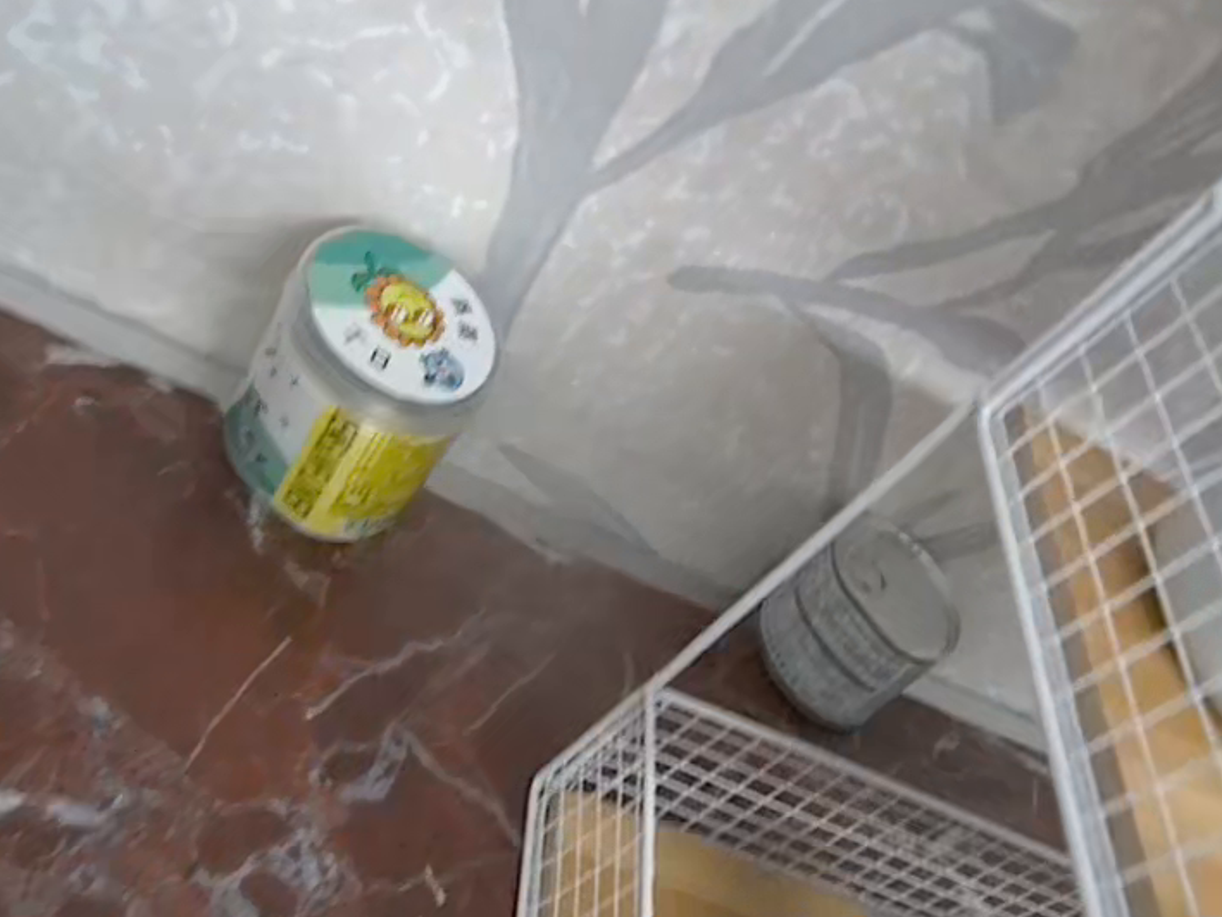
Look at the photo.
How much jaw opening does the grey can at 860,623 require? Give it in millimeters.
Approx. 93 mm
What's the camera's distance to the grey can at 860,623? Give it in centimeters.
Approx. 52 cm
